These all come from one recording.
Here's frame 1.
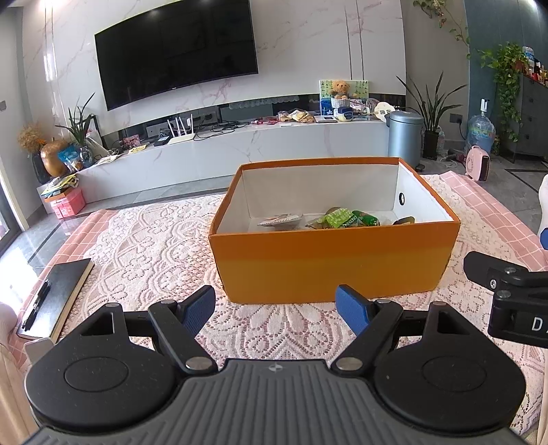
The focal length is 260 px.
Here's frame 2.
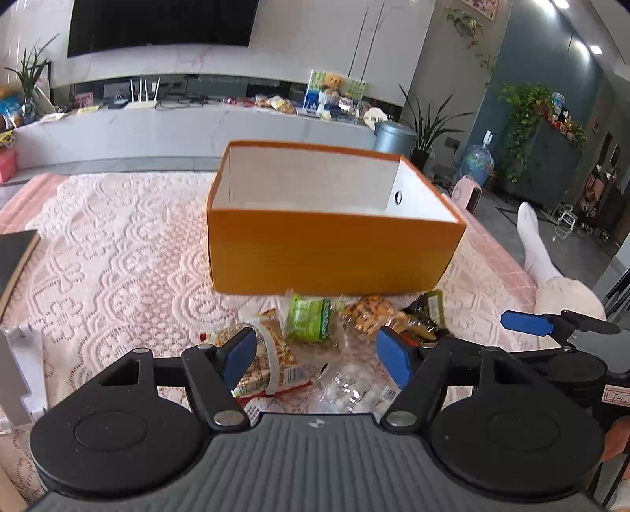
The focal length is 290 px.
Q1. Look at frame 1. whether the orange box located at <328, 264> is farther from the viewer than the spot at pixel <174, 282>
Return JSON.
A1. {"answer": false}

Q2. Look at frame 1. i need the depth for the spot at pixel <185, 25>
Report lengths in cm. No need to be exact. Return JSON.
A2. {"answer_cm": 121}

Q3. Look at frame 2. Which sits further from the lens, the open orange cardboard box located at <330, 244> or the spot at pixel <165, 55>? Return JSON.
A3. {"answer": "spot at pixel <165, 55>"}

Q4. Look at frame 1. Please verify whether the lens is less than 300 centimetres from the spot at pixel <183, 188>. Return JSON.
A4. {"answer": true}

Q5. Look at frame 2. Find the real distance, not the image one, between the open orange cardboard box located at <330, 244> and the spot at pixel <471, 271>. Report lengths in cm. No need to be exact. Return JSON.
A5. {"answer_cm": 33}

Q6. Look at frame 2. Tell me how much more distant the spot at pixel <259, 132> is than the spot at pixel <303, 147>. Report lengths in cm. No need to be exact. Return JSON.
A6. {"answer_cm": 113}

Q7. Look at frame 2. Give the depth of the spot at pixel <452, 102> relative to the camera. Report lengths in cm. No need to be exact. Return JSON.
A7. {"answer_cm": 191}

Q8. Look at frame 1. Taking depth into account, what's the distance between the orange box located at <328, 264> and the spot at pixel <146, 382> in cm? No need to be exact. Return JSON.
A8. {"answer_cm": 24}

